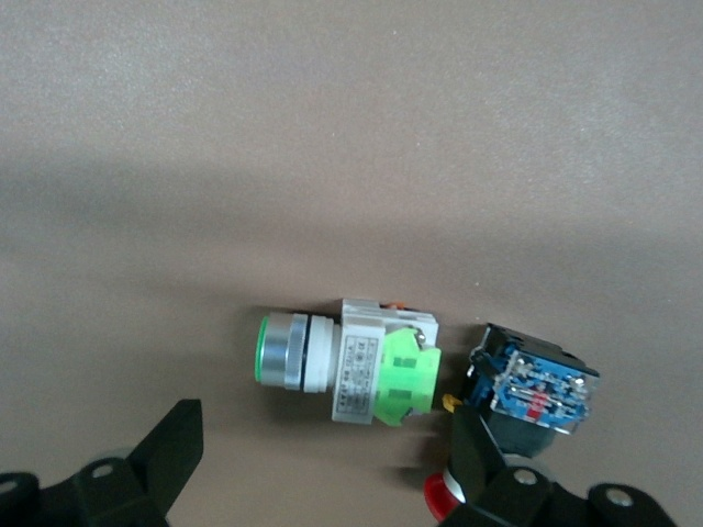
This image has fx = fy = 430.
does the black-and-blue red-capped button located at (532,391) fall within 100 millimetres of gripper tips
yep
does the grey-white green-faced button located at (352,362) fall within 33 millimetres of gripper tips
nope
